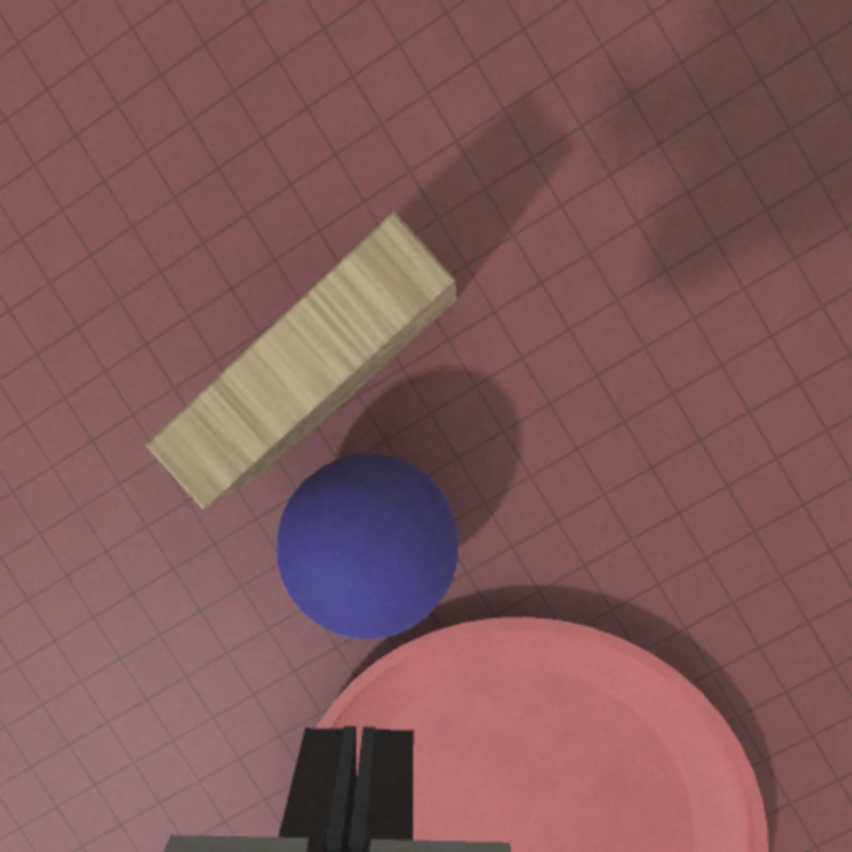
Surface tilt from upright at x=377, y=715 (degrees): 74
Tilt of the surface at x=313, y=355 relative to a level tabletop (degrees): 0
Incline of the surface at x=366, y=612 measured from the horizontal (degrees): 28
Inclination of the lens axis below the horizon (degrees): 84
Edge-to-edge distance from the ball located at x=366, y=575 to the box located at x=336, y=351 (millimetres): 11
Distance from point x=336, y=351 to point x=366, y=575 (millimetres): 62
